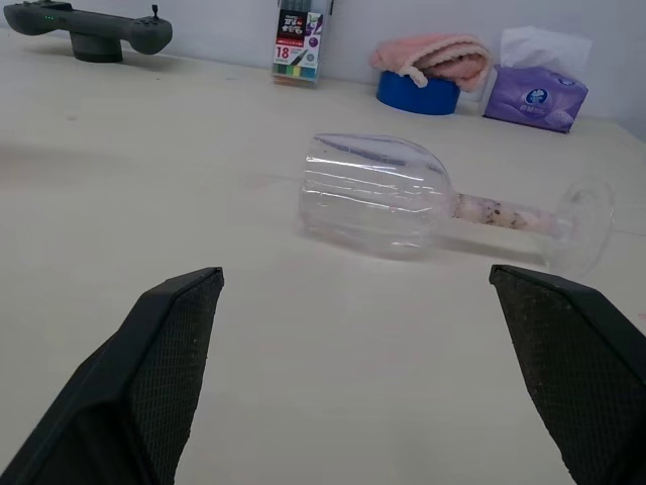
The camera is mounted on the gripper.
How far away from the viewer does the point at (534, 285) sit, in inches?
Depth: 3.4 inches.
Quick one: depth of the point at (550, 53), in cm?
Somewhere near 55.4 centimetres.
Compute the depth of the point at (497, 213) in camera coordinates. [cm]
Roughly 25.3 centimetres.
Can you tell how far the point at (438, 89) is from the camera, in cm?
I'd say 54.0 centimetres.
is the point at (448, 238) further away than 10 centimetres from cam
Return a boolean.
True
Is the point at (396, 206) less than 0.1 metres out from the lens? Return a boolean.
False
